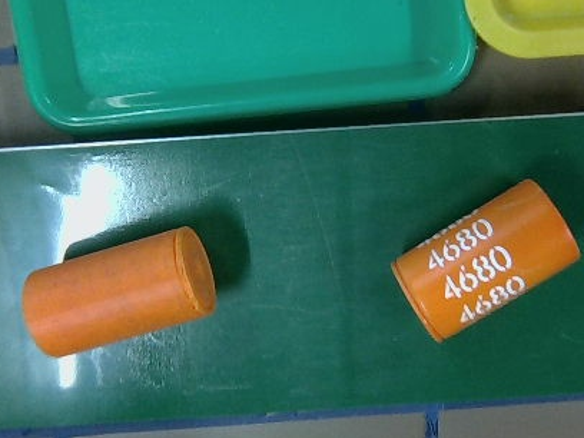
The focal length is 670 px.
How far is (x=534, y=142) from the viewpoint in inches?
12.69

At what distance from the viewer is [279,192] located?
339 millimetres

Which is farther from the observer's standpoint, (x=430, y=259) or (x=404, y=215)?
(x=404, y=215)

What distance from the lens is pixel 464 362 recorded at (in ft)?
1.13

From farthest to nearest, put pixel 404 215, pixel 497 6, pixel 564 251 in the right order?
pixel 497 6 → pixel 404 215 → pixel 564 251

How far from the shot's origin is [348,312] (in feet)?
1.13

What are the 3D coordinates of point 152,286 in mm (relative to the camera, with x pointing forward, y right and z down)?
(322, -65, 32)

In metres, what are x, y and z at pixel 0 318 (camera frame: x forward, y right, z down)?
(0.363, -0.151, 0.052)

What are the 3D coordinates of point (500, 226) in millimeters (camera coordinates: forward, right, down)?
(301, 96, 4)

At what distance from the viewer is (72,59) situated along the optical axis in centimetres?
40.2

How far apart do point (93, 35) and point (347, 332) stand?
0.738 ft

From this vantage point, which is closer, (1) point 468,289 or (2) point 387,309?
(1) point 468,289

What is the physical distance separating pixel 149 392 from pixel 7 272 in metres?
0.10

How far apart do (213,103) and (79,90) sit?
83mm

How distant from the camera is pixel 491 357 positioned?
34.2 cm

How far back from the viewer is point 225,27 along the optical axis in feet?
1.30

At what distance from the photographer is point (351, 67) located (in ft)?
1.29

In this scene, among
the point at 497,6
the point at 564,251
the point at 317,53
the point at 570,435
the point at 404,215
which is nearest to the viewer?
the point at 564,251

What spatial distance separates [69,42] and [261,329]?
0.20 metres

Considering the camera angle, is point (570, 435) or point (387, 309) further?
point (570, 435)

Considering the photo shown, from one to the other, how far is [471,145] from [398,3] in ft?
0.36

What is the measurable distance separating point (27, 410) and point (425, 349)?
21.5 centimetres

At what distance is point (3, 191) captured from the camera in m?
0.35
